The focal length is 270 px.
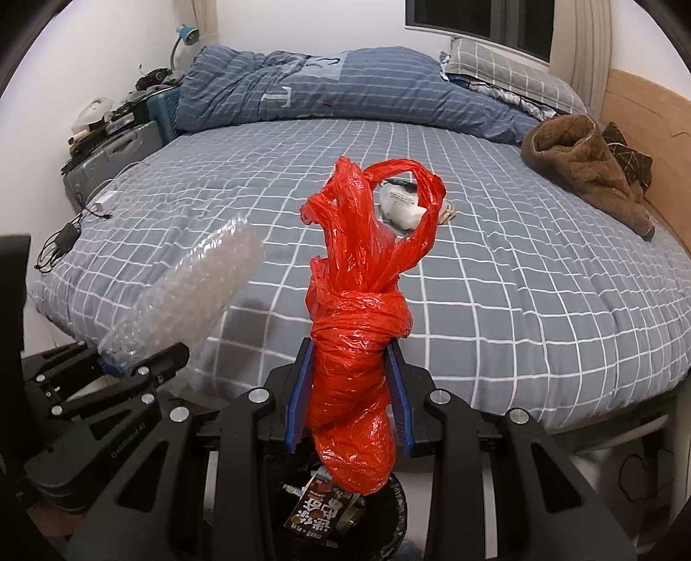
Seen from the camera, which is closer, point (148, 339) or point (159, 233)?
point (148, 339)

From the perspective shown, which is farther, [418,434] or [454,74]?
[454,74]

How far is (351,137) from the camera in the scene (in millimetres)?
683

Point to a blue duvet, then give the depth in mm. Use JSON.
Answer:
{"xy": [324, 86], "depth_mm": 761}

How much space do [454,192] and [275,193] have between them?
31.1 centimetres

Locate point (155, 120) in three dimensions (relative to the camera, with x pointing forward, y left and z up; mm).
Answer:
(760, 862, 702)

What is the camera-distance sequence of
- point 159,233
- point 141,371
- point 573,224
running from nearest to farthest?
point 141,371 < point 159,233 < point 573,224

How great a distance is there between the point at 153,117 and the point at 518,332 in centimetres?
139.6

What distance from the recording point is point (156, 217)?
37.9 centimetres

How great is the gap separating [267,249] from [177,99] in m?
1.128

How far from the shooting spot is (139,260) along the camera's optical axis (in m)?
0.304

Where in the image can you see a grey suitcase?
(112,160)

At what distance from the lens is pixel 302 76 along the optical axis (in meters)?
0.764

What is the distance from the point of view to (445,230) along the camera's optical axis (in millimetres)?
347

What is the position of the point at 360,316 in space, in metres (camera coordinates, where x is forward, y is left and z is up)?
(0.111, -0.003, -0.015)

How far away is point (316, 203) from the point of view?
13.6cm

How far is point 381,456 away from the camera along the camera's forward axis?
0.104 m

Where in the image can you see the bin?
[397, 514]

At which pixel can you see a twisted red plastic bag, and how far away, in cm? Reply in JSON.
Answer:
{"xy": [359, 328], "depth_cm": 10.8}

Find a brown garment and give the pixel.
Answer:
(583, 164)

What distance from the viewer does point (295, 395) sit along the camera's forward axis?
7.6 cm

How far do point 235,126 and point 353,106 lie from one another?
0.484 meters

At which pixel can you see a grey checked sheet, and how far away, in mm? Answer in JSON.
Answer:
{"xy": [518, 281], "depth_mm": 280}
